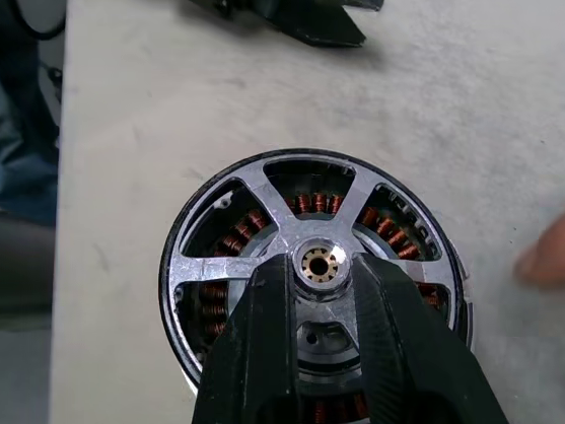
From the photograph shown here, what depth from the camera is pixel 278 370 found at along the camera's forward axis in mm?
61

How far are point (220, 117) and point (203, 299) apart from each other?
0.336ft

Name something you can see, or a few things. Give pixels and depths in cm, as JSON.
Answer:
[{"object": "silver spoked rotor", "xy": [262, 200], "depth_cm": 12.6}]

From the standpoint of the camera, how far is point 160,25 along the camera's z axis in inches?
8.73

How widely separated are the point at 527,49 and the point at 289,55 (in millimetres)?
141

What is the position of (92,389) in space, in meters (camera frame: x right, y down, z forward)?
(-0.063, 0.059, 0.128)

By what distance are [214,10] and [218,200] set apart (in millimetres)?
147

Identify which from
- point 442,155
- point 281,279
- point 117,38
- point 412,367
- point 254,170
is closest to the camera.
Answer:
point 412,367

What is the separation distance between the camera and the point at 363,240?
0.131 meters

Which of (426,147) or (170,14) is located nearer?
(426,147)

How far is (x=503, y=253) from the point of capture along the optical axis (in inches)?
6.47

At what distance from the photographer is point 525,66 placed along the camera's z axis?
0.227 meters

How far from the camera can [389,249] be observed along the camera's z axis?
132 mm

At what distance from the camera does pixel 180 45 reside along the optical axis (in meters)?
0.215

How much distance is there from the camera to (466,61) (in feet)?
0.738

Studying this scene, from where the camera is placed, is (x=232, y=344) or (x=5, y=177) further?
(x=5, y=177)

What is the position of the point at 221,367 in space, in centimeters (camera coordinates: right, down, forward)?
(-1.0, 2.5, 6.3)

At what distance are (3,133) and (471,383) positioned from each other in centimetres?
91.3
